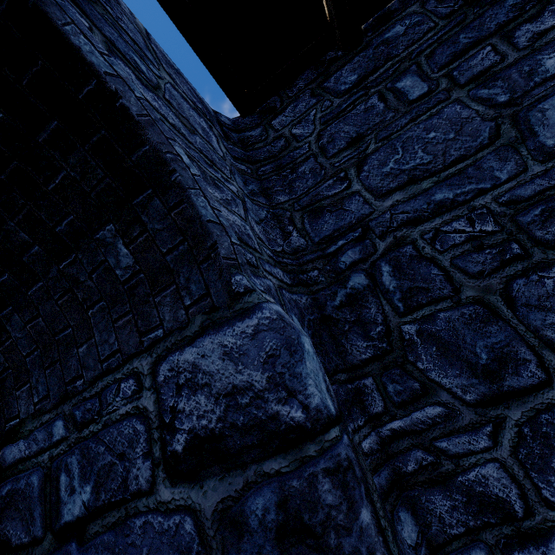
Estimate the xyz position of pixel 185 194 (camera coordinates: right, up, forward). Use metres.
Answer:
(-0.49, 0.44, 1.46)

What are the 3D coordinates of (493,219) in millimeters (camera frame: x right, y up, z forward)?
(1840, 490, 2359)

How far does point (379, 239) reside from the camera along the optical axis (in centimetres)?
274

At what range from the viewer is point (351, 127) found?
10.5 feet

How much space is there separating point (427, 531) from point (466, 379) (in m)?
1.11

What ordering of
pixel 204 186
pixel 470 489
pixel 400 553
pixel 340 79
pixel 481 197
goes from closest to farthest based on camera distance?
1. pixel 400 553
2. pixel 204 186
3. pixel 470 489
4. pixel 481 197
5. pixel 340 79

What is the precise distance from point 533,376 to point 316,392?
1910 mm

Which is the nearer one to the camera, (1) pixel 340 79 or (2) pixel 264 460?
(2) pixel 264 460

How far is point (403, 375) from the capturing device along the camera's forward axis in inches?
93.3

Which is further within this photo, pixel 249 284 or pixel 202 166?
pixel 202 166

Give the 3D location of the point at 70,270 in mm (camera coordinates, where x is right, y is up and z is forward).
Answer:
(-1272, 40, 1707)

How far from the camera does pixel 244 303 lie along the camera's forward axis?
1.35m

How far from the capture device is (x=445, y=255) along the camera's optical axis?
8.05 ft

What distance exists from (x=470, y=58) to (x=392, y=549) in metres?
3.96

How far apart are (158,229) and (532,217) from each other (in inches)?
111

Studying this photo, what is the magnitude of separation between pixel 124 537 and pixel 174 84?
3404mm

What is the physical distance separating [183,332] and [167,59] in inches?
122

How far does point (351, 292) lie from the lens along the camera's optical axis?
8.96ft

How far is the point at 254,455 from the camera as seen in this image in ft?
3.68

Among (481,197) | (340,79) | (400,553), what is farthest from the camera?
(340,79)

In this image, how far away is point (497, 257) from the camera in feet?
7.49

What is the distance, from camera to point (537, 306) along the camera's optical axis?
210cm
